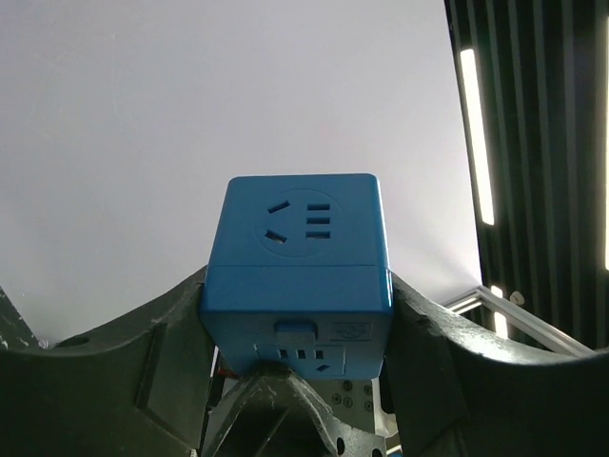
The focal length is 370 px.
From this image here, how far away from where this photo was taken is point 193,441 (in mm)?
108

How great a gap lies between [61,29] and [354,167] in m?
0.557

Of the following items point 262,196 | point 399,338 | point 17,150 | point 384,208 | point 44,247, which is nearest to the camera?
point 399,338

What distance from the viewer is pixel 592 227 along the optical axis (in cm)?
210.3

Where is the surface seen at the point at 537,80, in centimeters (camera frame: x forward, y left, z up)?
(204.2, -128.8, 84.3)

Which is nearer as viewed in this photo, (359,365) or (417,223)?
(359,365)

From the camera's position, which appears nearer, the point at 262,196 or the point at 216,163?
the point at 262,196

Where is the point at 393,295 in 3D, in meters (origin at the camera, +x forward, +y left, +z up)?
(0.123, -0.029, -0.021)

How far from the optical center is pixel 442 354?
0.081 meters

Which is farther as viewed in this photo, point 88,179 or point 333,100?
point 333,100

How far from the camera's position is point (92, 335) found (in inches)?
3.16

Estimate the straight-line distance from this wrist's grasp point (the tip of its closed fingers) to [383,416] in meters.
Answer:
0.154

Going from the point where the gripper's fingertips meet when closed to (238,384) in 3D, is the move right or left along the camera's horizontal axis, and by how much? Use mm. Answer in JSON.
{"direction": "left", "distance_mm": 25}

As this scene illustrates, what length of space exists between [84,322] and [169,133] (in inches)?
16.10

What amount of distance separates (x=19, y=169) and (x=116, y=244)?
195mm

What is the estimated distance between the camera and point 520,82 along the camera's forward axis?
2127 millimetres

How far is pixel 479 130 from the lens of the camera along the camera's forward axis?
2596 mm

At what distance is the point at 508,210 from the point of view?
2628mm

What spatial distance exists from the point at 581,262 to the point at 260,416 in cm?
266.6

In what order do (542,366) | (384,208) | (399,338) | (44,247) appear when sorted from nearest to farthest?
(542,366) < (399,338) < (44,247) < (384,208)

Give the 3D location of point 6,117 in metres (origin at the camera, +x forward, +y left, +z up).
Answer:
(0.592, 0.483, 0.184)

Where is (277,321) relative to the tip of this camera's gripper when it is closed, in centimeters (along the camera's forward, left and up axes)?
(-3.7, 0.7, -0.8)

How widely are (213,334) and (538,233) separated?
284.2 centimetres

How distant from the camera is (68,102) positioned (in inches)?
23.99

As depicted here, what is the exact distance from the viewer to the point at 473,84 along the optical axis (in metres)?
2.497

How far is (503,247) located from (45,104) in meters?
2.979

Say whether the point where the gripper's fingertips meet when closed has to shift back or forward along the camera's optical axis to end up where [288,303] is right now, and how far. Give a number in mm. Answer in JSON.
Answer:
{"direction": "back", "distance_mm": 40}
